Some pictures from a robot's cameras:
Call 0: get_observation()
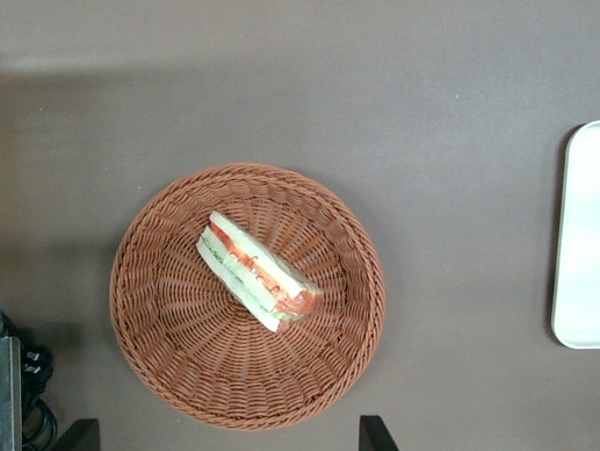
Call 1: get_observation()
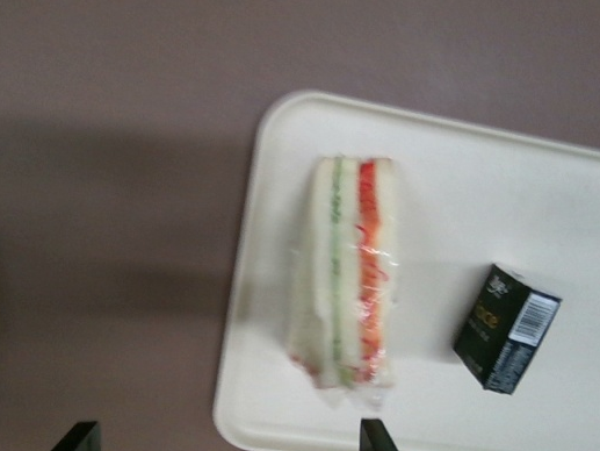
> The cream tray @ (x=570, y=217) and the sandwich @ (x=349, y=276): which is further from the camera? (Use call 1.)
The cream tray
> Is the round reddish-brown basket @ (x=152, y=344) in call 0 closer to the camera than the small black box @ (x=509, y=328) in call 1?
No
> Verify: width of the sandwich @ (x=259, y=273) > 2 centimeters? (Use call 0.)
Yes
